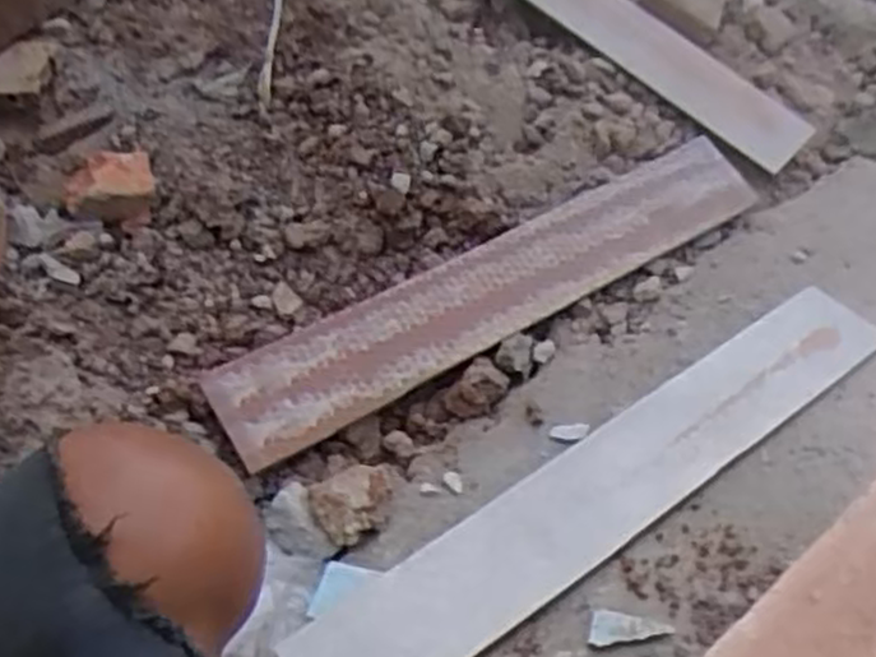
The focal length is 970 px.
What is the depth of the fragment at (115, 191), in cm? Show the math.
Endpoints: (64, 188), (157, 188)
Physical span ≈ 8.6 cm
Apparent span = 157 − 64 = 93 px
Depth = focal length × physical span ÷ apparent span = 970 × 8.6 ÷ 93 = 89.7 cm
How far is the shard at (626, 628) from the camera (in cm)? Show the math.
Endpoints: (590, 617), (674, 633)
Physical span ≈ 6.2 cm
Apparent span = √((674 − 590)² + (633 − 617)²) = 86 px
Depth = focal length × physical span ÷ apparent span = 970 × 6.2 ÷ 86 = 69.9 cm
